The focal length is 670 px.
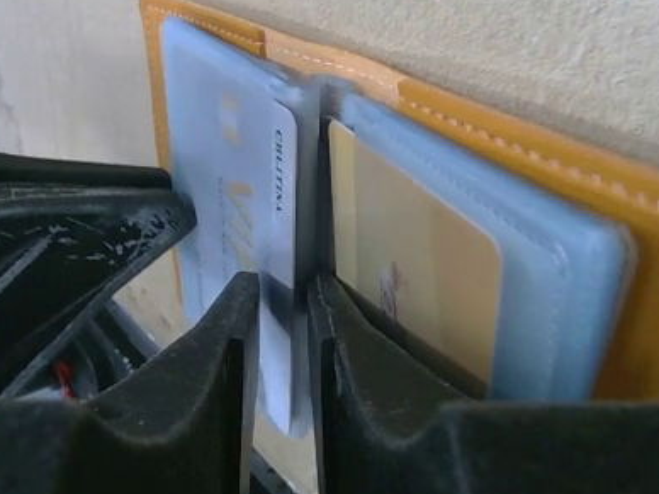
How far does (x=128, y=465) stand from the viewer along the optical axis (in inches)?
1.65

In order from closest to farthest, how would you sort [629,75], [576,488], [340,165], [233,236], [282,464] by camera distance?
[576,488] < [629,75] < [340,165] < [233,236] < [282,464]

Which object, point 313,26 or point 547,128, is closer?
point 547,128

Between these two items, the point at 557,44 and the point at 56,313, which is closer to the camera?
the point at 557,44

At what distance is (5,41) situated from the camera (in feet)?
1.102

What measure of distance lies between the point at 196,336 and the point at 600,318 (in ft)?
0.188

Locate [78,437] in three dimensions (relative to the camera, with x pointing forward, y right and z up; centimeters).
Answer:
(3.4, -1.3, -1.0)

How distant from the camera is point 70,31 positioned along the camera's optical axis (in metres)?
0.247

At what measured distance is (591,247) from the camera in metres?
0.081

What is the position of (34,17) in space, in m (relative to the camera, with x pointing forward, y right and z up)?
(0.279, -0.129, 0.100)

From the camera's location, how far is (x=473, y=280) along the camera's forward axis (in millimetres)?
99

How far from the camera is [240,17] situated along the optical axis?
14.7 cm

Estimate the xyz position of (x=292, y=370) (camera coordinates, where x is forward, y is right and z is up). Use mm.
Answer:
(155, -9, -28)

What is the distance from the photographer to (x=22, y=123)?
0.360 metres

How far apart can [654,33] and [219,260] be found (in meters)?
0.114

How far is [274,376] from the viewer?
0.161 m

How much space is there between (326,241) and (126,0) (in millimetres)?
113

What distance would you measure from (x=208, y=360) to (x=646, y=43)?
6.9cm

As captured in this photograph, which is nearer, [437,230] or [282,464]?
[437,230]

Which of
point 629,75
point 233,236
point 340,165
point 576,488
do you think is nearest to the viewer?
point 576,488

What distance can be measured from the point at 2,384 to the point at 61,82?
160 millimetres

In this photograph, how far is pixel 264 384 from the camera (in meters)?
0.167

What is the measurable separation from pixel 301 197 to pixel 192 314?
8.2cm
